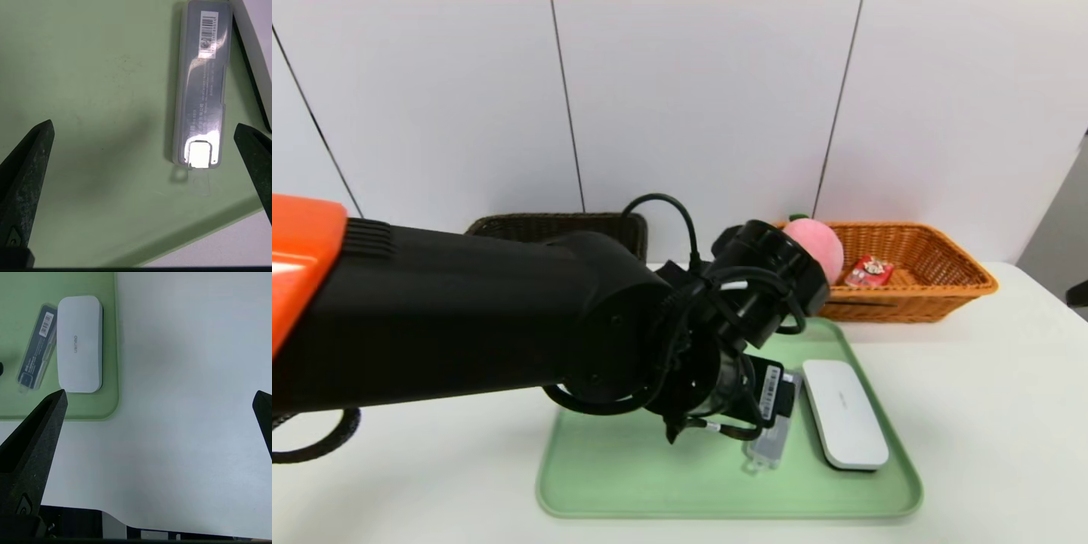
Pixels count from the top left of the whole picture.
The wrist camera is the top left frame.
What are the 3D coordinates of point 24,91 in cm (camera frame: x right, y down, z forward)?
(-8.6, -3.4, 18.4)

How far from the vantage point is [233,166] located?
203mm

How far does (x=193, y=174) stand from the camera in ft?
0.66

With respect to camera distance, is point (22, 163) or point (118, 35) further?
point (118, 35)

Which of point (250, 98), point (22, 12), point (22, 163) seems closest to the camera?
point (22, 163)

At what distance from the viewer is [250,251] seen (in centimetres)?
20.9

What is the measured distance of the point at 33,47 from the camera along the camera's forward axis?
0.18 m

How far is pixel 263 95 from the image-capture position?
188 mm

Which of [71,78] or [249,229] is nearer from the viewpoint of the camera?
[71,78]

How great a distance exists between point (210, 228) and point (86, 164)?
0.11 metres

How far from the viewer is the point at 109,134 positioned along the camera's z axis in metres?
0.19

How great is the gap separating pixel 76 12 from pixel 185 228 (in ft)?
0.63

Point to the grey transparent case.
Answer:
(202, 87)

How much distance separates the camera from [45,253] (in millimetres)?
190

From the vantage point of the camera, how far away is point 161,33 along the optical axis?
0.633ft

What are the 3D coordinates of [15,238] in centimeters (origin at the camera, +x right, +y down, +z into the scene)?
(-3.8, 3.2, 7.4)

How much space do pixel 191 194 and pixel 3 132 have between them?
0.16 m

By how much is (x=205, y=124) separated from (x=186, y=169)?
0.04 meters
